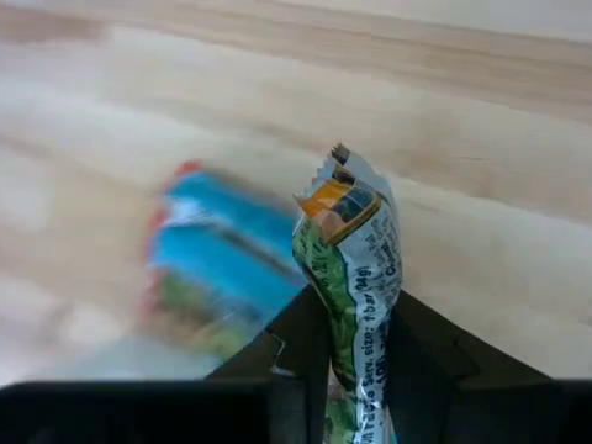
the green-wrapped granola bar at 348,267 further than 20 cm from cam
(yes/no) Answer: No
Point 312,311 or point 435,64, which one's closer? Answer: Point 312,311
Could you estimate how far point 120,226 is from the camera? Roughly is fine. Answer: About 25 cm
